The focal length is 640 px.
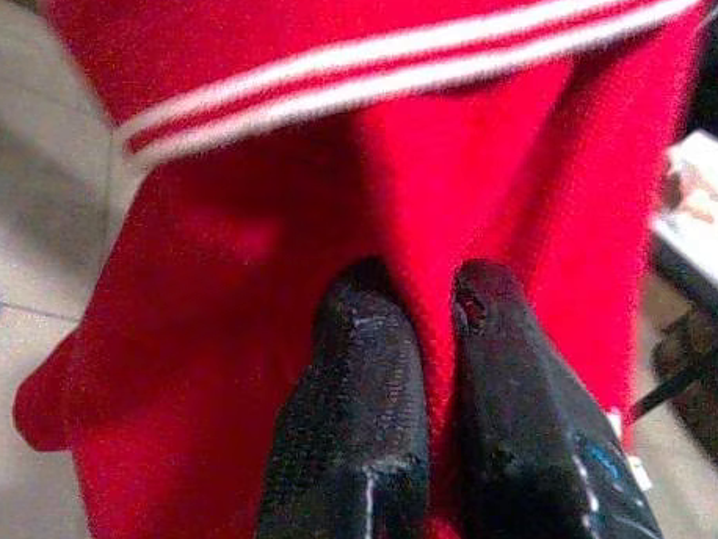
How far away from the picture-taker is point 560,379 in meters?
0.066

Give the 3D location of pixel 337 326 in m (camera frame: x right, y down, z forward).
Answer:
(-0.002, 0.006, 0.069)

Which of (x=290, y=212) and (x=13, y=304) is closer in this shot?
(x=290, y=212)

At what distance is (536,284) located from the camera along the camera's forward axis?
10.5cm

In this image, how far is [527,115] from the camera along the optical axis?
91 mm

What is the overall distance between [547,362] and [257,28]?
4.9 cm

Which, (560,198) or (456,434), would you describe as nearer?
(456,434)

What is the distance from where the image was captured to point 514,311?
7.3cm

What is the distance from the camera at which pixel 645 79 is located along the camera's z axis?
0.318 ft

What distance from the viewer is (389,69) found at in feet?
0.238

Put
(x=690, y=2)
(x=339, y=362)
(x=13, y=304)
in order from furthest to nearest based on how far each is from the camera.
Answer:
1. (x=13, y=304)
2. (x=690, y=2)
3. (x=339, y=362)

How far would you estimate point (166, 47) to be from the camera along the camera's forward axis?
2.98 inches

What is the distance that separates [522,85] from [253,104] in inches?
1.54

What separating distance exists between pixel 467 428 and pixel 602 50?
0.062 metres

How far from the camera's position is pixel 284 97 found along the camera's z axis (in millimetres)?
71

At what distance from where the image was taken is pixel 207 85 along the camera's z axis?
0.072 meters

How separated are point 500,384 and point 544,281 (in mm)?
45

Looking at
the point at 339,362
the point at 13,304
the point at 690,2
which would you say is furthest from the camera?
the point at 13,304

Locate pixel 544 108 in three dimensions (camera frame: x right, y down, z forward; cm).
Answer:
(2.8, -2.4, 9.3)

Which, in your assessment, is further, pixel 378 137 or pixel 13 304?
pixel 13 304

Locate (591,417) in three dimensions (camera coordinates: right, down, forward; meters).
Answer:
(0.023, 0.015, 0.063)

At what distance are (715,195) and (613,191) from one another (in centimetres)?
58.7

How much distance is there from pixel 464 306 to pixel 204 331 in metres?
0.063
